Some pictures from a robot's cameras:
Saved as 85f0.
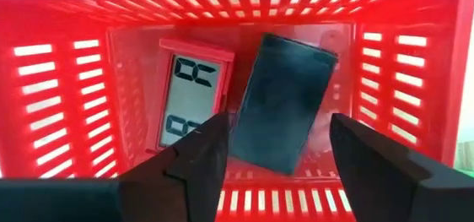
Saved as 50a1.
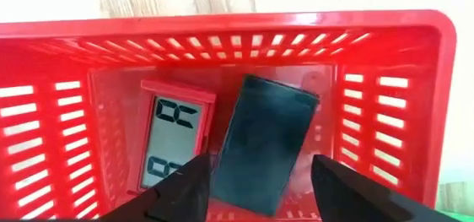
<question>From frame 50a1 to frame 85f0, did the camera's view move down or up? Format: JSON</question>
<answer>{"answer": "down"}</answer>
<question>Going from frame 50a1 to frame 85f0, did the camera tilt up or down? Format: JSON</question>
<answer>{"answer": "down"}</answer>
